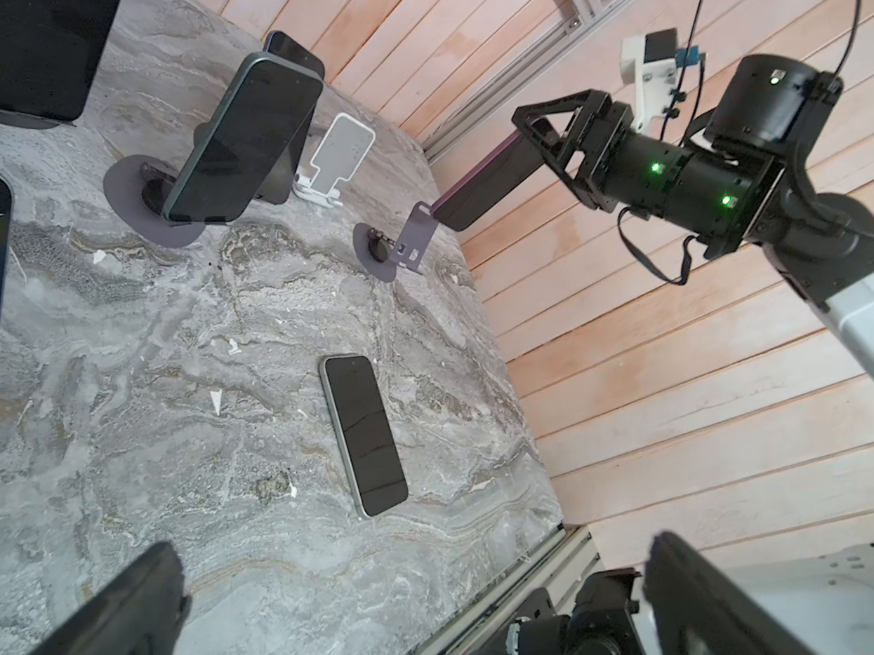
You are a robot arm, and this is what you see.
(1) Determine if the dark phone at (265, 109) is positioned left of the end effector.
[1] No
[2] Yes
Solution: 2
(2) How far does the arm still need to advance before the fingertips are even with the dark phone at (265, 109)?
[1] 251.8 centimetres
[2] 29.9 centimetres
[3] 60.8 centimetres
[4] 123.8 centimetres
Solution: 2
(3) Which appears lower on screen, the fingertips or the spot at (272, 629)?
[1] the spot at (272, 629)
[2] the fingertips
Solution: 1
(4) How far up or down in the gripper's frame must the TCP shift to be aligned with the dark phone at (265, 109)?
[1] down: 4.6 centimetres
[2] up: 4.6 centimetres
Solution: 2
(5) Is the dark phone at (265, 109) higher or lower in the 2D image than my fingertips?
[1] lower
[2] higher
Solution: 2
